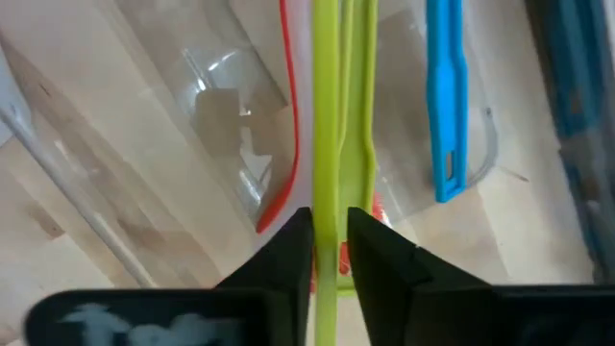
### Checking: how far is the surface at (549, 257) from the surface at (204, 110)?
0.231 m

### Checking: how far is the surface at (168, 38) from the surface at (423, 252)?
0.145 m

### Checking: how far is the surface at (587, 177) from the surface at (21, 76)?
0.310 m

